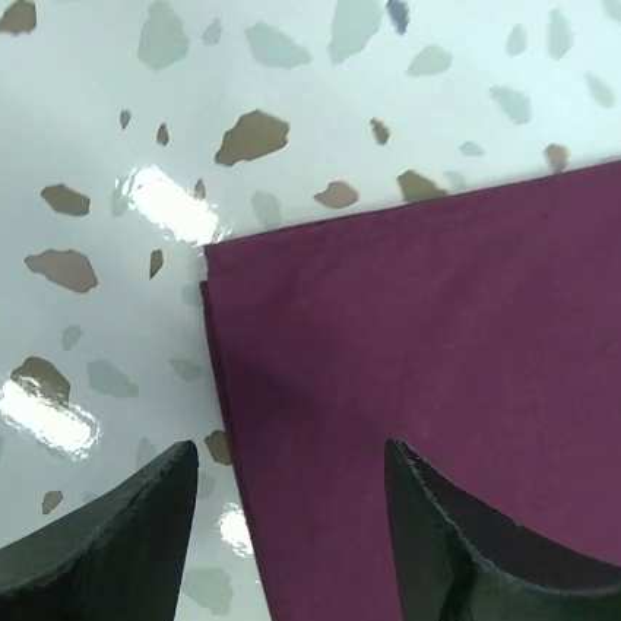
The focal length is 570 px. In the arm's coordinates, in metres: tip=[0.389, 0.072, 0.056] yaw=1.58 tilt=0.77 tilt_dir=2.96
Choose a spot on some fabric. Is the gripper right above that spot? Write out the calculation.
Fabric: pixel (566, 336)
Going straight down, the gripper lands at: (274, 416)
Offset right in the image ≈ 0.107 m
Offset up in the image ≈ 0.026 m
Image right, in the arm's axes = (cos(yaw), sin(yaw)) = (cos(1.58), sin(1.58)) = (-0.009, 1.000)
Image up, in the arm's axes = (-sin(yaw), cos(yaw)) = (-1.000, -0.009)
Move = offset right × image right + offset up × image up = 0.107 × (-0.009, 1.000) + 0.026 × (-1.000, -0.009) = (-0.027, 0.107) m
Target = tip + move = (0.389, 0.072) + (-0.027, 0.107) = (0.362, 0.179) m
Length of the move = √((-0.027)² + 0.107²) = 0.110 m
Lined up (within 0.02 m)? 0.110 ≥ 0.02, so no
